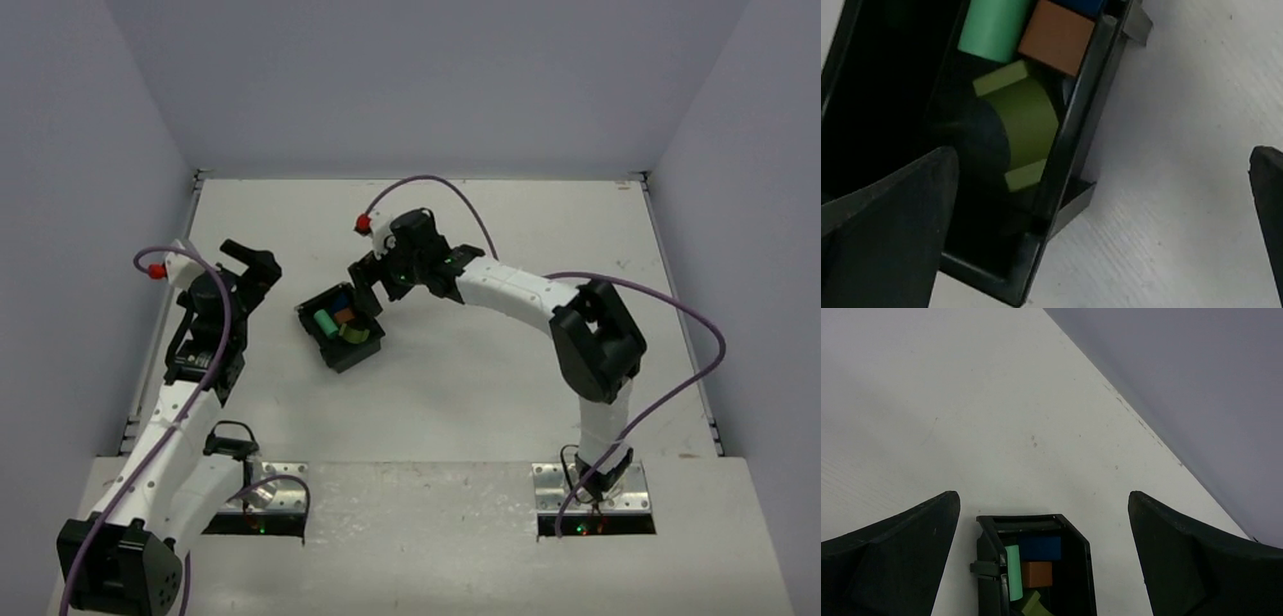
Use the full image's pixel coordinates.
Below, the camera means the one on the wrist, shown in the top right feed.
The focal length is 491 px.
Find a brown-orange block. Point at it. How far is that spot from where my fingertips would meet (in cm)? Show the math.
Where the fingertips would meet: at (1105, 146), depth ~ 14.9 cm
Brown-orange block: at (1057, 36), depth ~ 24.4 cm
Ahead = object depth - fingertip depth = 24.4 - 14.9 = 9.5 cm
Right of the fingertips ~ -2.5 cm
Down from the fingertips ~ -4.3 cm
Straight-line distance = sqrt(ahead**2 + right**2 + down**2) = sqrt(9.5**2 + (-2.5)**2 + (-4.3)**2) = 10.7 cm
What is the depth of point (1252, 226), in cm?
24.4
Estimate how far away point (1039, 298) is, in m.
0.266
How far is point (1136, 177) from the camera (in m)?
0.258
